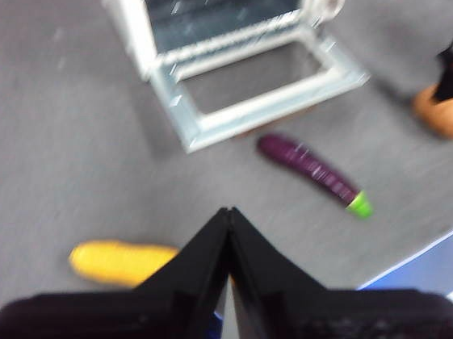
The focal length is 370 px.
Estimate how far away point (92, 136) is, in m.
0.540
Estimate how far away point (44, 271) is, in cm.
44.5
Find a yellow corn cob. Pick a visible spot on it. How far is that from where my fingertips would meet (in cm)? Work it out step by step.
Where the fingertips would meet: at (231, 233), depth ≈ 12.3 cm
Yellow corn cob: at (111, 261), depth ≈ 40.9 cm
Forward = object depth - fingertip depth = 40.9 - 12.3 = 28.6 cm
Right of the fingertips ≈ -13.0 cm
Down from the fingertips ≈ 9.9 cm
Distance = √(forward² + right² + down²) = √(28.6² + (-13.0)² + 9.9²) = 32.9 cm
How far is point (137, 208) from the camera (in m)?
0.486
